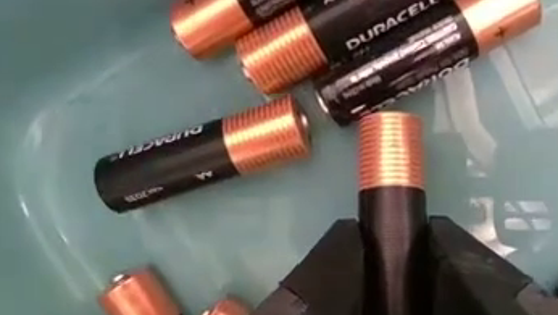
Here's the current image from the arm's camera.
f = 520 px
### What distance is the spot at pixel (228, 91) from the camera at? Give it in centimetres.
12.9 centimetres

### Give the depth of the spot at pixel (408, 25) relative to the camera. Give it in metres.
0.111 metres

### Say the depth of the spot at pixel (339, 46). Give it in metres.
0.113 metres

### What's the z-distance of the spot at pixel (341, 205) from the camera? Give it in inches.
5.1 inches

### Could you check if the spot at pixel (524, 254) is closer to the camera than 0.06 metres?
no

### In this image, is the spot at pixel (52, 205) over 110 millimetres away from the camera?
yes

